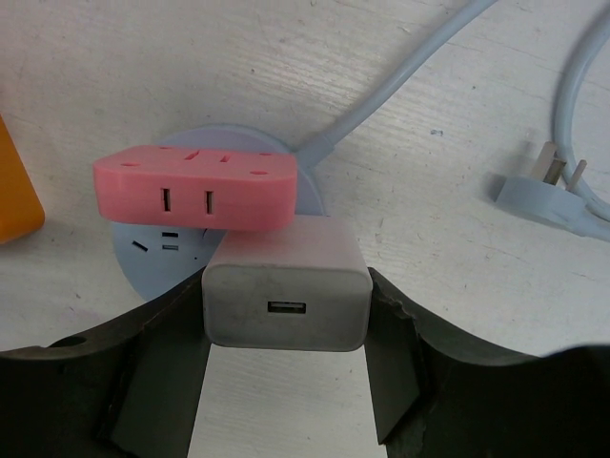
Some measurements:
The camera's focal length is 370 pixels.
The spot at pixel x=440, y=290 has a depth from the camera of 21.8 cm.
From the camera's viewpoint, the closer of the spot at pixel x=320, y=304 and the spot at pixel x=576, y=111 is the spot at pixel x=320, y=304.
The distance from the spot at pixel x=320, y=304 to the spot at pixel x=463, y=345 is 5.0 cm.
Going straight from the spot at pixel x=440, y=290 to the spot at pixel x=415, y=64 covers 12.4 cm.
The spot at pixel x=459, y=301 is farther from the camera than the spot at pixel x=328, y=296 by 10.4 cm.
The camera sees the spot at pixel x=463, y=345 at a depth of 7.5 cm.
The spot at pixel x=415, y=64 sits 18.0 cm from the camera.
